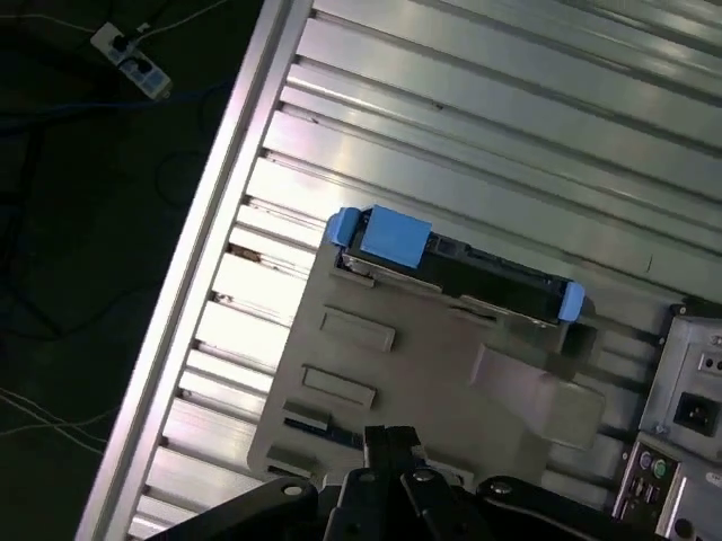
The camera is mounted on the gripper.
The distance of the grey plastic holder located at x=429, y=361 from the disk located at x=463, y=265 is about 0.160 m.
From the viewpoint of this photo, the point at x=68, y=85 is 1.183 m away.
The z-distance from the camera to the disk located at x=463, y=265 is 0.196 m.
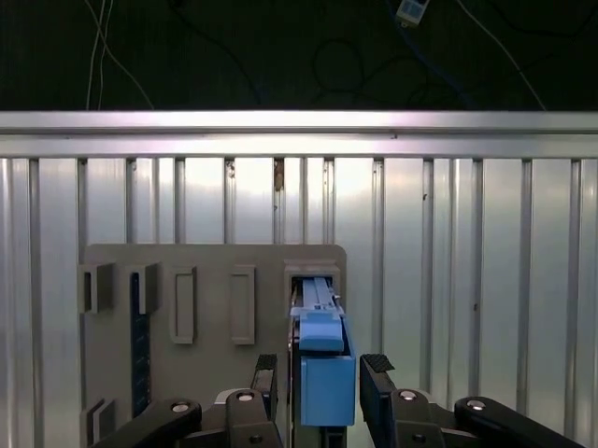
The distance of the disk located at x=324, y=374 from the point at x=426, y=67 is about 1.172 m.
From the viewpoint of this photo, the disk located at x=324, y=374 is 0.140 m away.
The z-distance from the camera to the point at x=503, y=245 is 0.298 m.
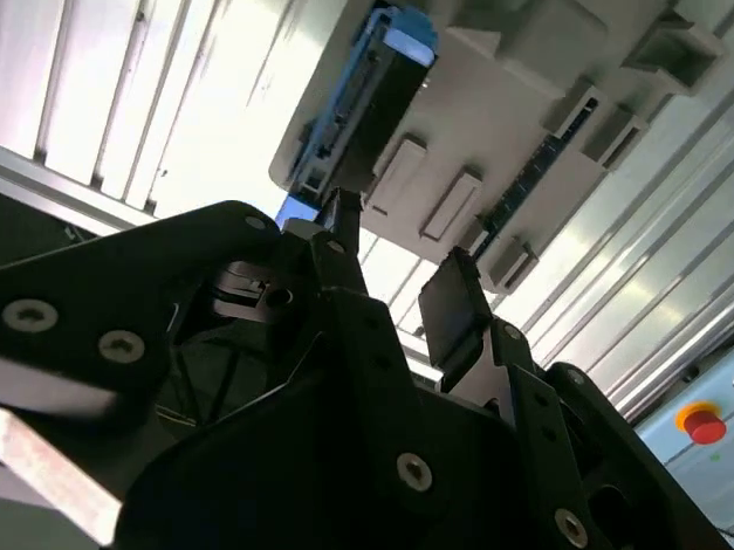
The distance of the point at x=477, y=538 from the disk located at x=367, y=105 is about 0.138 m.
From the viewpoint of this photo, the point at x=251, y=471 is 0.062 m away.
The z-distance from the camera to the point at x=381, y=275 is 0.379 m.
